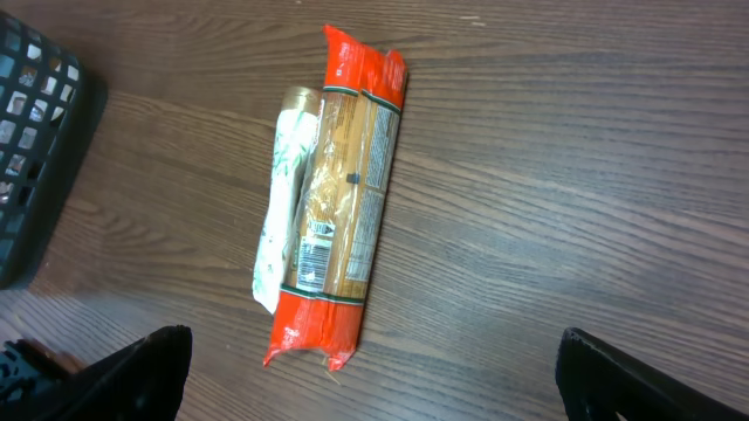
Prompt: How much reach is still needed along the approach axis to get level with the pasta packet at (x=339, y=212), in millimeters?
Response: 227

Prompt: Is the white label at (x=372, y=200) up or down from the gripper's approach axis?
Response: down

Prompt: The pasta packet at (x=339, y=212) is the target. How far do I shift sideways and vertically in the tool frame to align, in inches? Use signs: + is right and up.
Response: -1.1, -2.7

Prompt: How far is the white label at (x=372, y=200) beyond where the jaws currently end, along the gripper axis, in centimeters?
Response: 24.7

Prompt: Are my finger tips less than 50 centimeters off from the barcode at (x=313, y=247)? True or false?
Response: true

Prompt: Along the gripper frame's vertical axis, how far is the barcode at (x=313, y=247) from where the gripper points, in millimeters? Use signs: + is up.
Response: -92

